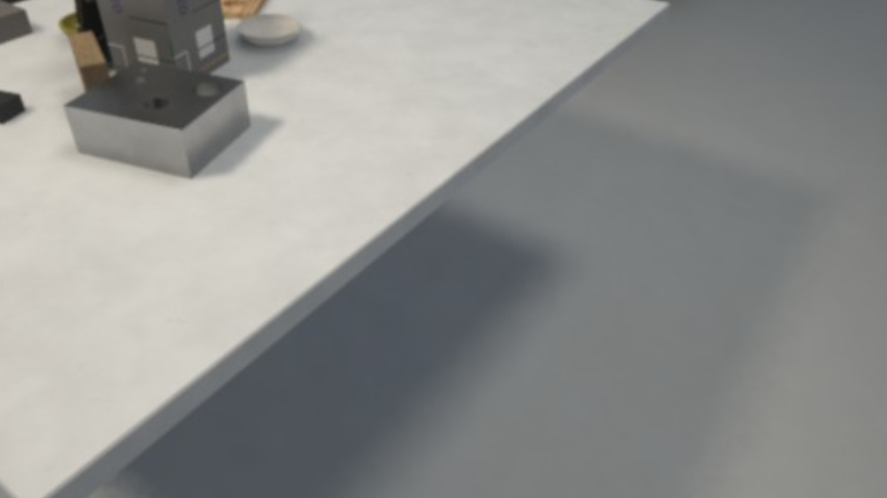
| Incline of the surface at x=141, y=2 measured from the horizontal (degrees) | 90 |
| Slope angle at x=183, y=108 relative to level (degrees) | 0 |
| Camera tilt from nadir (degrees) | 51 |
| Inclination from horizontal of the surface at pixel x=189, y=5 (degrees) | 90 |
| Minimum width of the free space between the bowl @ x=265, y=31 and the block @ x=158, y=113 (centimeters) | 19.6 |
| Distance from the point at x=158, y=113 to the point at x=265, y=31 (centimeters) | 37.8 |
